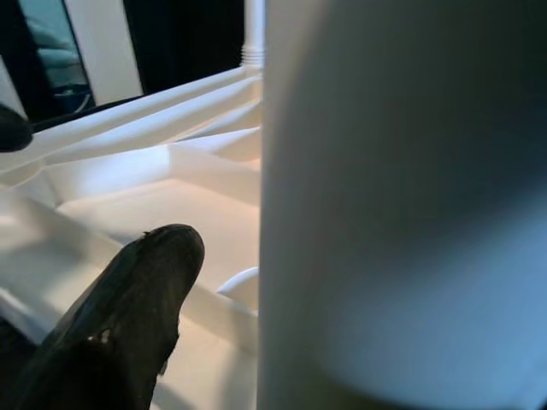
Seen from the camera, the point at (89, 293) lies at a depth of seven centimetres.
A straight line from the point at (168, 335) to the point at (480, 64) would be eight centimetres long.
Looking through the camera, the point at (18, 143) is about fourteen centimetres away.
The real-world distance between the point at (18, 143) and the point at (456, 103) is approximately fifteen centimetres.
The scene depth at the point at (138, 284) is seven centimetres.
